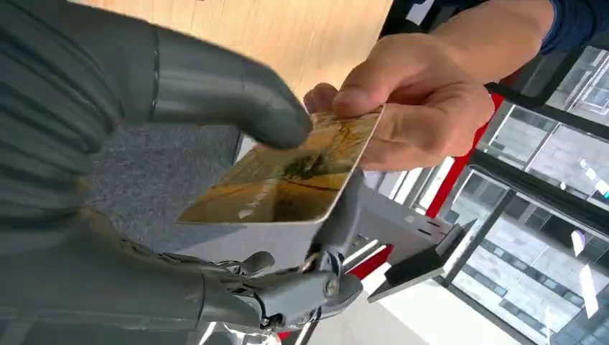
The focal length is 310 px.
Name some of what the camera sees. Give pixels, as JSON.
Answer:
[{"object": "gold patterned card", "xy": [287, 180]}]

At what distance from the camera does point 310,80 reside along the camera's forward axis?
1.392ft
